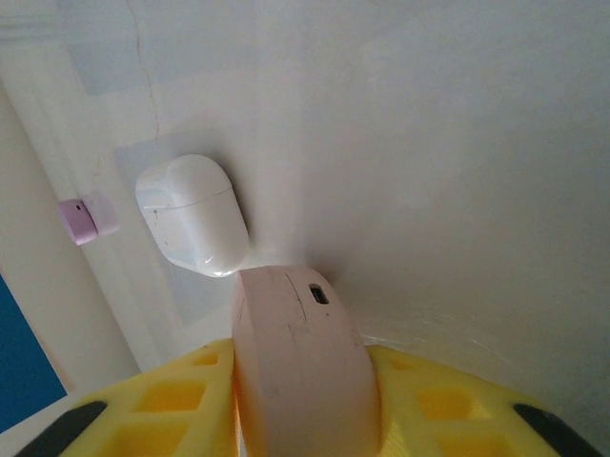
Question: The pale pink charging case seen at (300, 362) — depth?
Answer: 3 in

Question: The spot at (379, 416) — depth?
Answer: 3 in

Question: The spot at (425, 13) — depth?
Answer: 2 in

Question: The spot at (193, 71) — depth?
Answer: 5 in

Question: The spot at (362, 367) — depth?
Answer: 3 in

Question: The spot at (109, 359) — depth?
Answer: 30 in

